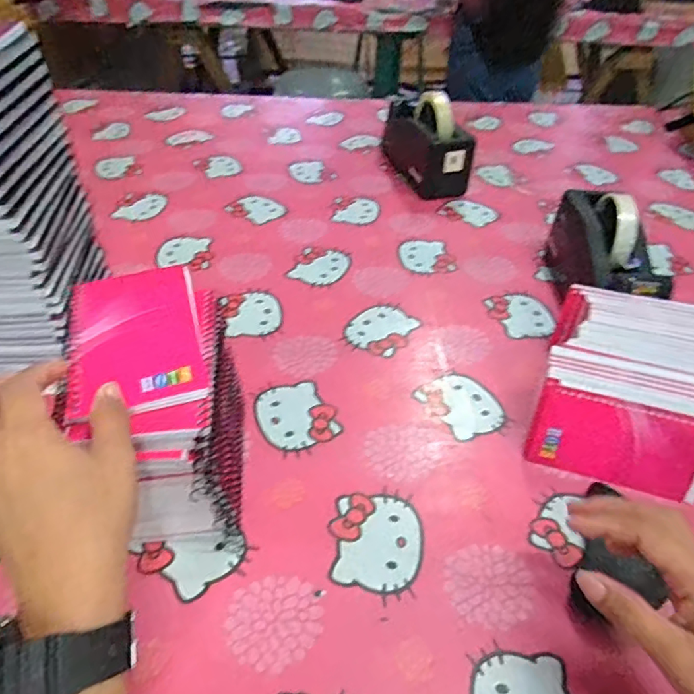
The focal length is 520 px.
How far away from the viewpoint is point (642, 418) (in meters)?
0.43

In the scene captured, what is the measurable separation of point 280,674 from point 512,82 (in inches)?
72.05

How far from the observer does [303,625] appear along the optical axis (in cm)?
36.8

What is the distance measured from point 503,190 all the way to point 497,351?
38.7 centimetres

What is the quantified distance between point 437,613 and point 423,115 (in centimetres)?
70.3

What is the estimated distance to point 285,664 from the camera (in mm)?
349

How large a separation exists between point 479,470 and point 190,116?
91.4cm

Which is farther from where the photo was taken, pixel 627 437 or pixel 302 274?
pixel 302 274

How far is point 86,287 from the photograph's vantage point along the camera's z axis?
38.1cm

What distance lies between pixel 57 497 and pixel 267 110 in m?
0.97

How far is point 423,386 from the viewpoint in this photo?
53.2 cm

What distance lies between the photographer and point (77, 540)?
23.6 centimetres

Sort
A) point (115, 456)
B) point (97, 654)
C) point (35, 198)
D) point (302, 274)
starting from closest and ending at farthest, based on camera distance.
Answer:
point (97, 654) < point (115, 456) < point (35, 198) < point (302, 274)

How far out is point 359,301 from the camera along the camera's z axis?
63.0 cm

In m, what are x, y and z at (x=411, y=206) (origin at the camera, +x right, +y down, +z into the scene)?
(0.100, -0.216, 0.798)

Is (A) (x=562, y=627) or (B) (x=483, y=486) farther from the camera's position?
(B) (x=483, y=486)

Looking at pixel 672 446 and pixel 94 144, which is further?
pixel 94 144

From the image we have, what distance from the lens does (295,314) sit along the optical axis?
23.79 inches

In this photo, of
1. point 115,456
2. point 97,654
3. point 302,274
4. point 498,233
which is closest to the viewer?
point 97,654

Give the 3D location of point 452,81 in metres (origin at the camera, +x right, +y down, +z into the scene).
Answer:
(0.364, -0.913, 1.790)

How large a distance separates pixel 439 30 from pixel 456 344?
5.265 ft

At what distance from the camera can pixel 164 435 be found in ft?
1.00

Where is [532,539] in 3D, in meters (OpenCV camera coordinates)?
(0.148, 0.154, 0.417)
